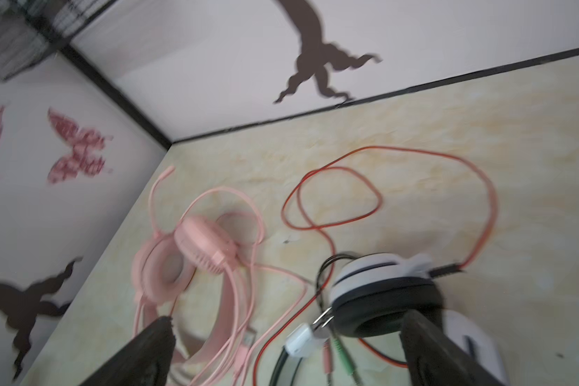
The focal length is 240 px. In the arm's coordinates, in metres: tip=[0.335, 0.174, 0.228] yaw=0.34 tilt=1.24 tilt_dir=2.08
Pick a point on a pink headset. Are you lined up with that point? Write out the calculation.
Pink headset: pixel (162, 271)
Where the gripper would land if it went straight down: (379, 380)
Error right in the image ~ -0.295 m
Error up in the image ~ 0.144 m
Image right, in the arm's axes = (cos(yaw), sin(yaw)) = (cos(0.34), sin(0.34)) = (0.943, 0.333)
Image up, in the arm's axes = (-sin(yaw), cos(yaw)) = (-0.333, 0.943)
Move = error right * image right + error up * image up = -0.295 * (0.943, 0.333) + 0.144 * (-0.333, 0.943) = (-0.326, 0.038) m
New position = tip + move = (0.335, 0.174) + (-0.326, 0.038) = (0.009, 0.212) m
Length of the move = sqrt((-0.326)**2 + 0.038**2) = 0.328 m
Lined up (within 0.02 m)? 0.328 >= 0.02, so no
